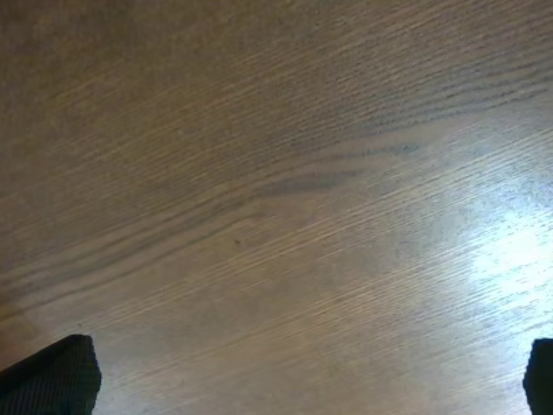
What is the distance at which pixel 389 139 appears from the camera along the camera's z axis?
24.5 cm

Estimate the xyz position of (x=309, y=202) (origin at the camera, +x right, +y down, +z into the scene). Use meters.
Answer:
(0.020, -0.003, 0.259)

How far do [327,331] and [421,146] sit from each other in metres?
0.133

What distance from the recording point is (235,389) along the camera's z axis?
1.011 feet

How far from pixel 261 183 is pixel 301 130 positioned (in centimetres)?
3.8

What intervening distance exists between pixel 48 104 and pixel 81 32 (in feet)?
0.139

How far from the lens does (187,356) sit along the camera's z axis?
0.298 metres

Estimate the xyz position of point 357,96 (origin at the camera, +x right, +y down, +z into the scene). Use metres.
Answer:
(0.044, -0.060, 0.237)

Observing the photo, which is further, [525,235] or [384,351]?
[384,351]

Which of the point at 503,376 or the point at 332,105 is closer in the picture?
the point at 332,105

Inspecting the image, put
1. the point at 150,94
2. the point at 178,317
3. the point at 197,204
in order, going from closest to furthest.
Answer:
the point at 150,94 < the point at 197,204 < the point at 178,317

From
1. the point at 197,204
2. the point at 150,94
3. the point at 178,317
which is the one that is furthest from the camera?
the point at 178,317

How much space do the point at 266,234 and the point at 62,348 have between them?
182mm

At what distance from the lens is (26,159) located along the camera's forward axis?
0.251m

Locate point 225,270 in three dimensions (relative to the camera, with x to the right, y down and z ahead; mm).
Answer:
(-30, 39, 275)

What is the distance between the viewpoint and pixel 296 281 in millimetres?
278

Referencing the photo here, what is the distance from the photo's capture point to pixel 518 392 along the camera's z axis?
31.0 cm

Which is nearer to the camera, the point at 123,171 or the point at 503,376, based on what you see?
the point at 123,171

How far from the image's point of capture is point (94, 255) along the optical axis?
0.892 feet

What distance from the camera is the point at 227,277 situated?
10.90 inches

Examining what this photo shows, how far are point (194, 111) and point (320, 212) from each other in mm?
91

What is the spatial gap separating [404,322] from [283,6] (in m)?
0.207

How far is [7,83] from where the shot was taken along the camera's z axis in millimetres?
237
